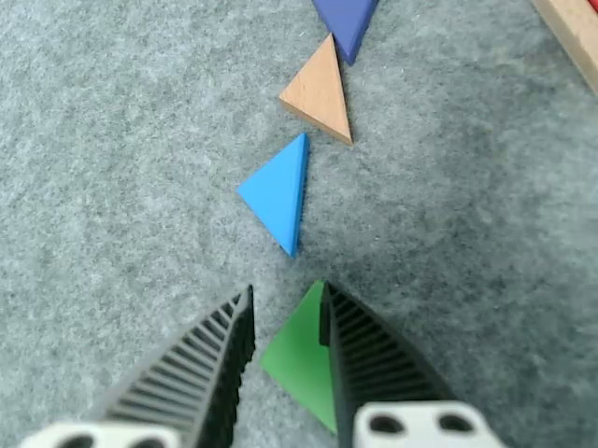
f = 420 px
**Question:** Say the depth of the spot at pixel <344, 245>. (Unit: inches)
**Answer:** About 6.1 inches.

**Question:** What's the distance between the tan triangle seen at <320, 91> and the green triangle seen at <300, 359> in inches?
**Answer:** It's about 3.9 inches.

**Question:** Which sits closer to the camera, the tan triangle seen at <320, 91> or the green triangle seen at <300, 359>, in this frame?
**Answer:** The green triangle is closest.

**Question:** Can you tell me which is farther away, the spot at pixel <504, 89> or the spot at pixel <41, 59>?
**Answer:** The spot at pixel <41, 59> is farther.

